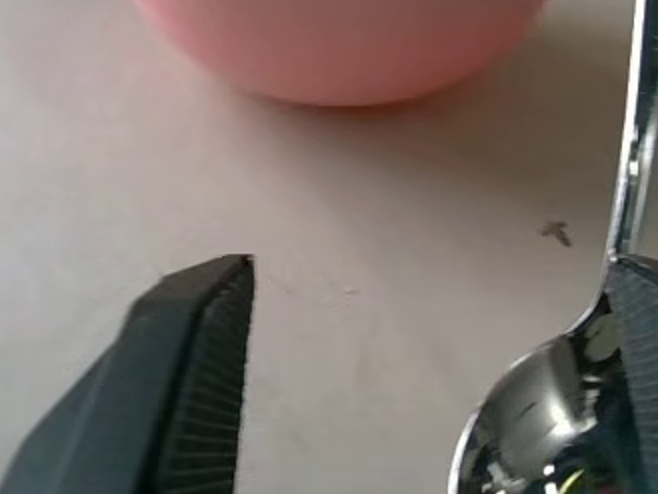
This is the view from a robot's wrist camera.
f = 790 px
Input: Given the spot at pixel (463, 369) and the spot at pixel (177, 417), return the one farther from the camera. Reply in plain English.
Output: The spot at pixel (463, 369) lies farther out.
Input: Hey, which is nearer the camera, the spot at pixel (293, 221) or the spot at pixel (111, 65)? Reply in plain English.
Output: The spot at pixel (293, 221) is closer.
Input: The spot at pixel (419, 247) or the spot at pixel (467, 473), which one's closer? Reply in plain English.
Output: The spot at pixel (467, 473) is nearer the lens.
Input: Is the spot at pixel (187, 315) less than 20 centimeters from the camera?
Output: yes
